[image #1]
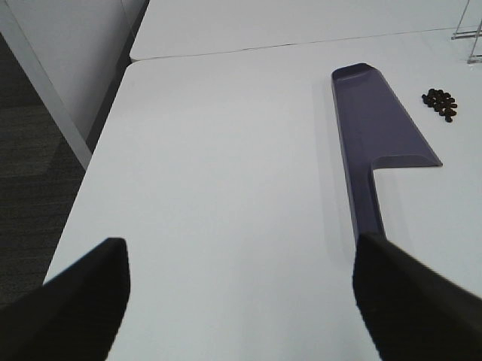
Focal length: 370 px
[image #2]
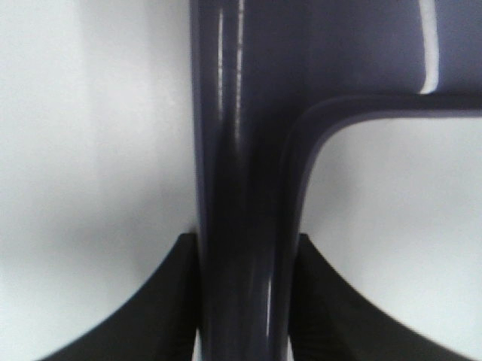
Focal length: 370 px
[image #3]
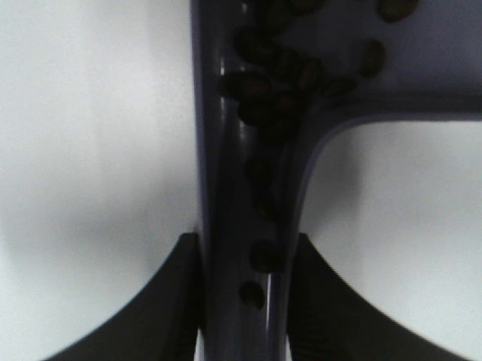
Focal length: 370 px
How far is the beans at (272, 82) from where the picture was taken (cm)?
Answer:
around 11.1 cm
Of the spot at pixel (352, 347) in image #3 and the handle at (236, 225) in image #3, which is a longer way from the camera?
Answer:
the handle at (236, 225) in image #3
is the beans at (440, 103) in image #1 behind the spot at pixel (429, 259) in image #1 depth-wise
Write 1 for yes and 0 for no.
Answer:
1
